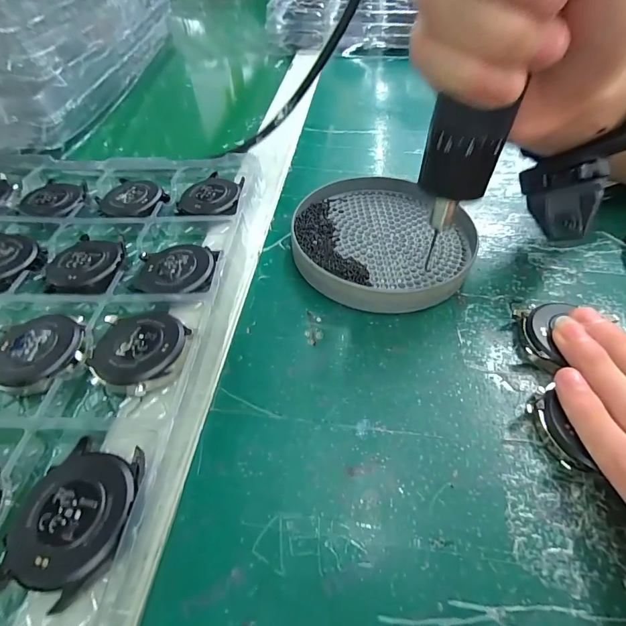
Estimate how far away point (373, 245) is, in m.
0.23
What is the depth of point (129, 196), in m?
0.27
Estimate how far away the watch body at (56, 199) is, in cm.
27.7
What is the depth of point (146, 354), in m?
0.18
